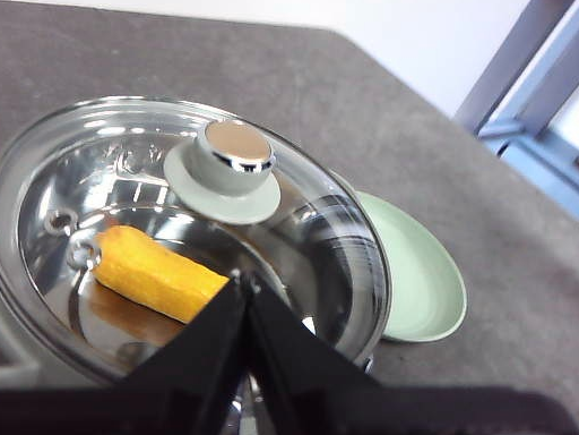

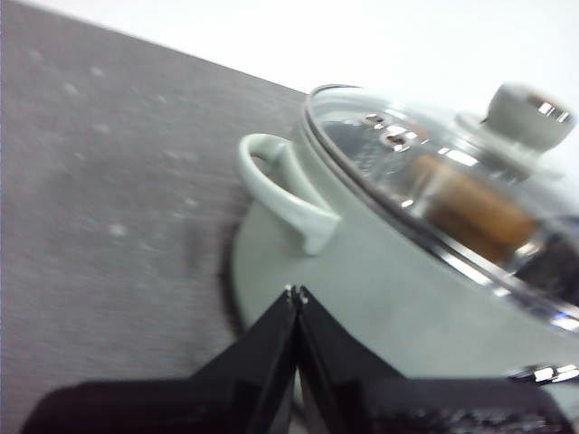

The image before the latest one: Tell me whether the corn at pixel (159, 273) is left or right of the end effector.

left

